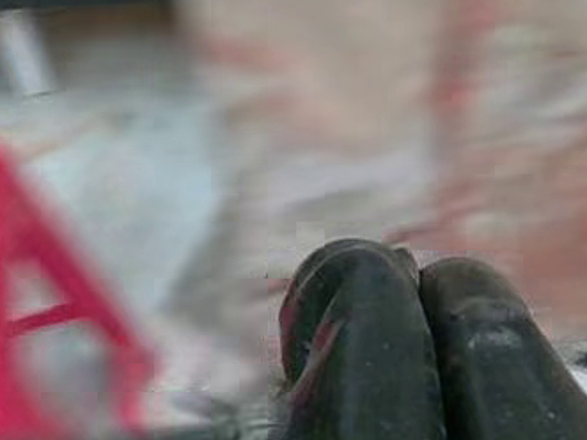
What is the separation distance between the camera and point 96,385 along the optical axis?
847mm

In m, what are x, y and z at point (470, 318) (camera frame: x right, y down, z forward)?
(0.018, 0.010, 0.071)

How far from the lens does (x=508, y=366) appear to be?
0.063m

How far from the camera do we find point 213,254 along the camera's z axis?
0.955 metres

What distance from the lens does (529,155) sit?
0.427m

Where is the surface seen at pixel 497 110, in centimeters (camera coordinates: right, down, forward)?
(11.7, -6.3, 39.8)

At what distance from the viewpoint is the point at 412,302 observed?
0.075m

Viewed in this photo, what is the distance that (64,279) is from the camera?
702 millimetres

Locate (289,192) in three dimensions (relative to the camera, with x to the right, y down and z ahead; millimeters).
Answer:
(-1, -17, 449)

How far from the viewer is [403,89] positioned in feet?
1.263

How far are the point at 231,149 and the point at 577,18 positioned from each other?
0.665ft

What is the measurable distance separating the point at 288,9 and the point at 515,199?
0.207 meters

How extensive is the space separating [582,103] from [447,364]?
371 millimetres

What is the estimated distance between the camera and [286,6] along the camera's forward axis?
0.345 metres

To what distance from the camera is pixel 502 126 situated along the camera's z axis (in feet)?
1.339

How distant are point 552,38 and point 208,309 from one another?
62.9 centimetres
